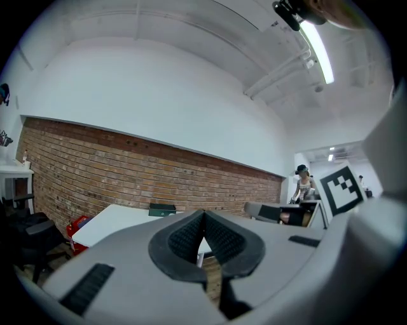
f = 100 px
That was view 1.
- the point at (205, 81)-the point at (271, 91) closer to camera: the point at (205, 81)
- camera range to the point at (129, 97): 0.71 m
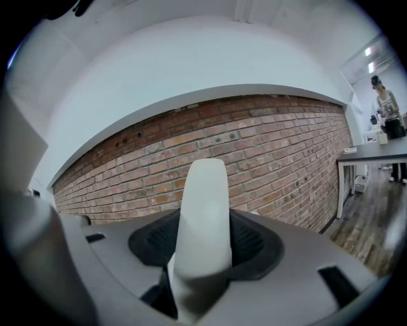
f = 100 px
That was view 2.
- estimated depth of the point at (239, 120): 0.54 m
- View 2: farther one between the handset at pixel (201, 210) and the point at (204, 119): the point at (204, 119)
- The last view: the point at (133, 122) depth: 0.46 m
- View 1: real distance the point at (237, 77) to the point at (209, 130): 1.61 m
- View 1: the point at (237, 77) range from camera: 1.54 m
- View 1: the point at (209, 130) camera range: 1.09 m
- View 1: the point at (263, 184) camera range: 1.77 m
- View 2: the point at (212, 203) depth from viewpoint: 0.08 m
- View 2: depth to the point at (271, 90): 0.47 m
